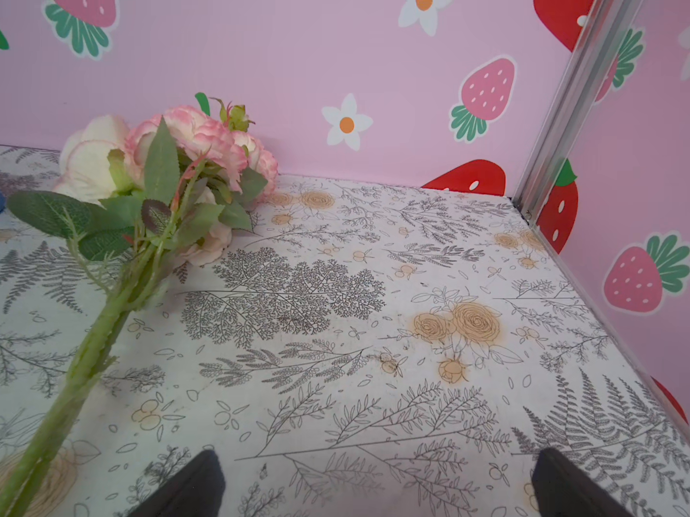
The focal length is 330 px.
[INFO] sideways offset of the bouquet at 149,201 from fingertips: 16.4 centimetres to the left
[INFO] fingertips to the bouquet at 149,201 along approach axis: 16.7 centimetres
[INFO] wrist-cam vertical offset from the gripper's centerline to the bouquet at 149,201: 3.5 centimetres up
